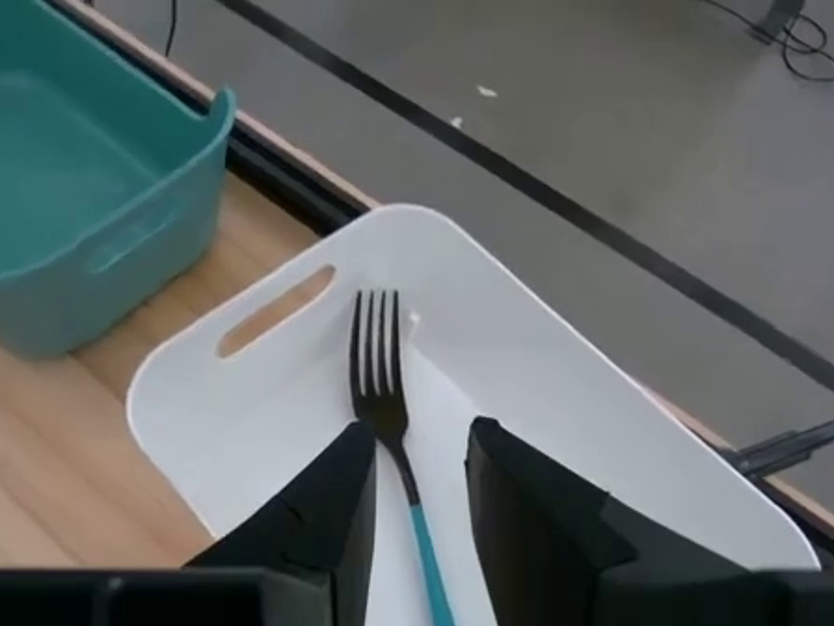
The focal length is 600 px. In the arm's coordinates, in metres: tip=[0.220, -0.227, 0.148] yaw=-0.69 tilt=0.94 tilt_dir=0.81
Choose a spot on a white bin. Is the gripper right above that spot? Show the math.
White bin: pixel (561, 403)
Where the gripper would land: (356, 596)
Error right in the image ≈ 0.075 m
Error up in the image ≈ 0.065 m
Image right, in the arm's axes = (cos(yaw), sin(yaw)) = (cos(-0.69), sin(-0.69)) = (0.771, -0.637)
Image up, in the arm's axes = (-sin(yaw), cos(yaw)) = (0.637, 0.771)
Move = error right · image right + error up · image up = 0.075 · (0.771, -0.637) + 0.065 · (0.637, 0.771) = (0.099, 0.002) m
Goal = tip + move = (0.220, -0.227) + (0.099, 0.002) = (0.319, -0.225) m
Distance to move = √(0.099² + 0.002²) = 0.099 m
Lined up (within 0.02 m)? 0.099 ≥ 0.02, so no
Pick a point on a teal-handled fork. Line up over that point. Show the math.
Teal-handled fork: pixel (378, 354)
Where the gripper would land: (356, 596)
Error right in the image ≈ 0.006 m
Error up in the image ≈ 0.098 m
Image right, in the arm's axes = (cos(yaw), sin(yaw)) = (cos(-0.69), sin(-0.69)) = (0.771, -0.637)
Image up, in the arm's axes = (-sin(yaw), cos(yaw)) = (0.637, 0.771)
Move = error right · image right + error up · image up = 0.006 · (0.771, -0.637) + 0.098 · (0.637, 0.771) = (0.067, 0.072) m
Goal = tip + move = (0.220, -0.227) + (0.067, 0.072) = (0.287, -0.155) m
Distance to move = √(0.067² + 0.072²) = 0.098 m
Lined up already (within 0.02 m)? 0.098 ≥ 0.02, so no
